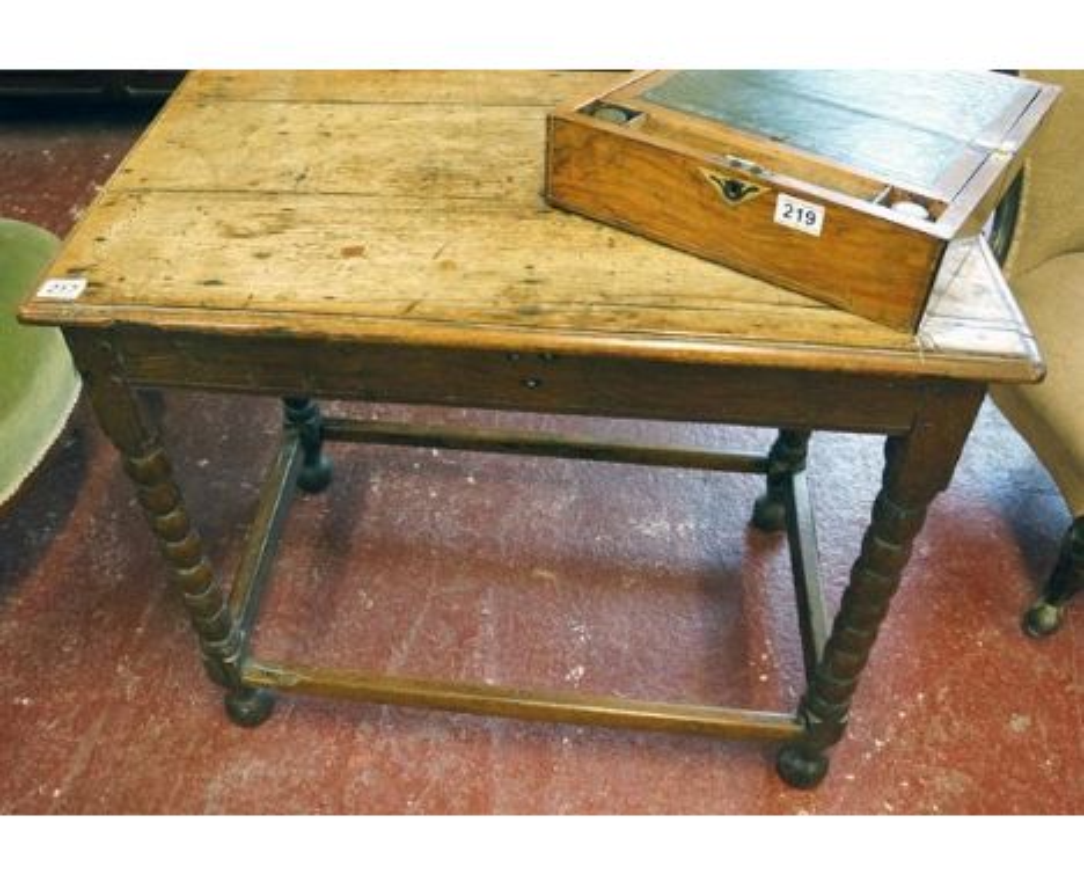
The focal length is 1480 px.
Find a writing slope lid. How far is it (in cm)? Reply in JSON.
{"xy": [860, 116], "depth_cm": 136.6}
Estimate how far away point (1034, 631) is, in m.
1.85
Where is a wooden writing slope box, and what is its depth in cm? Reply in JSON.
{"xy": [802, 172], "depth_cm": 130.1}
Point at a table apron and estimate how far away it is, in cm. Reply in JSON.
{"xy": [510, 378], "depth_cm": 133.2}
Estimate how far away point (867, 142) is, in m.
1.33
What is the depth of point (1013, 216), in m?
1.82
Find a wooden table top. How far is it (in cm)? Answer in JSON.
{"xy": [452, 239], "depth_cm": 137.7}
